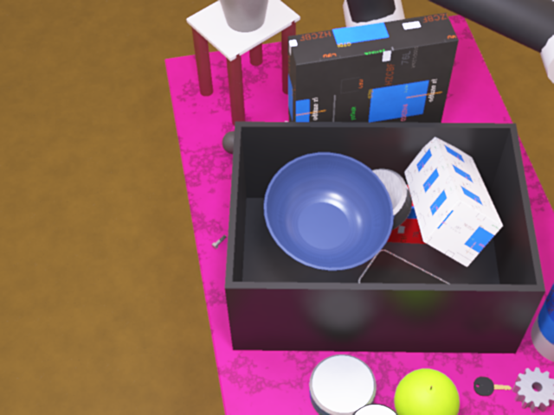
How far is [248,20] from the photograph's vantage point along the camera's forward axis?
1.277 meters

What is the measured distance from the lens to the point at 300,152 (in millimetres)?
1235

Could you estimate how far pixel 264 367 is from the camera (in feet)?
3.846

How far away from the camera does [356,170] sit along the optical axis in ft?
3.765

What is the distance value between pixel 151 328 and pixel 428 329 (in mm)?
1215

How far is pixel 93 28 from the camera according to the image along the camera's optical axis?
111.70 inches

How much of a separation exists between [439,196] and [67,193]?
1.586m

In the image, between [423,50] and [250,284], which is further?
[423,50]

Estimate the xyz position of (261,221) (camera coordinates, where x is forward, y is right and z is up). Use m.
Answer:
(1.302, -0.022, -0.021)

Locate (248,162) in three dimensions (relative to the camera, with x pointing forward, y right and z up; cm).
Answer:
(125.5, -4.1, 6.5)

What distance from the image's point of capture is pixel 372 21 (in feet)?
4.218

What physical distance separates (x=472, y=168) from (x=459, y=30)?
1.425ft

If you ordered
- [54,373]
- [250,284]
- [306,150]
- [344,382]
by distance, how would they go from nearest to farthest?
[250,284], [344,382], [306,150], [54,373]

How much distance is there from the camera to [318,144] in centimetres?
122.0

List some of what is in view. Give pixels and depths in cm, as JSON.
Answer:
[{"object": "gear", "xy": [531, 396], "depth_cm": 112.0}, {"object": "box", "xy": [451, 201], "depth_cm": 104.8}]

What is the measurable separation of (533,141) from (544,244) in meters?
1.339

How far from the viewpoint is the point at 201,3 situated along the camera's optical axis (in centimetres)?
289.7

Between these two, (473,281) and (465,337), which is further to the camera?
(473,281)
